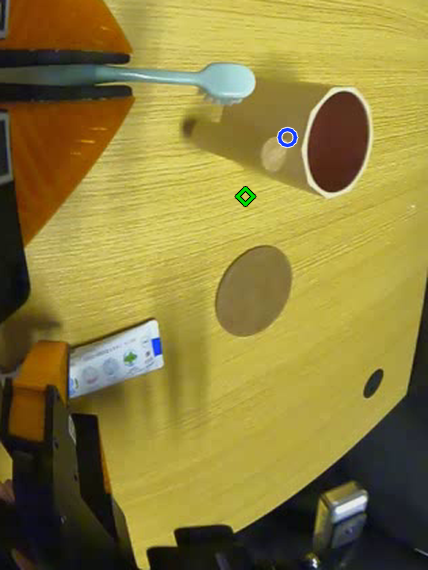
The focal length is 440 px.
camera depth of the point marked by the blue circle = 23.8 centimetres
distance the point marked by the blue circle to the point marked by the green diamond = 10.0 centimetres
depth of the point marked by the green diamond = 33.4 centimetres
